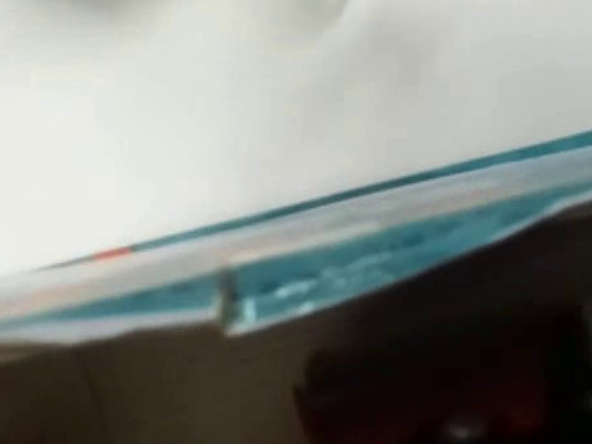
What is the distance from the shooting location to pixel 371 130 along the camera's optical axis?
0.30 m

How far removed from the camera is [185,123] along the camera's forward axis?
30.3cm

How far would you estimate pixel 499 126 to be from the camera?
0.973ft

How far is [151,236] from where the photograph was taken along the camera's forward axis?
306 millimetres

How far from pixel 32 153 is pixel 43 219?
0.02 m

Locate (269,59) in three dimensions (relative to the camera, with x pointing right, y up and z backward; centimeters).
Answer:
(-0.7, 4.9, -30.1)

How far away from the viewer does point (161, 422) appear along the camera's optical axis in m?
0.29

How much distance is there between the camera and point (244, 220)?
0.30 meters

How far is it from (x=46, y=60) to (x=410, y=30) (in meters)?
0.11

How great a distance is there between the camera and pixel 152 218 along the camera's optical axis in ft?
1.00

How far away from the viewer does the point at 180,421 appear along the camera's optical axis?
0.949ft

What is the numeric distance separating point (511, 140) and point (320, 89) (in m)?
0.06

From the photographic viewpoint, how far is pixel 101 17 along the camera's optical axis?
0.995 ft

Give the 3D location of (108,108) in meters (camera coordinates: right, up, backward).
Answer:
(-0.054, 0.034, -0.304)

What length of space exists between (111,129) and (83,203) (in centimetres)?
2.4

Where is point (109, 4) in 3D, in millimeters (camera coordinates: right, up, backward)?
(-53, 64, -303)
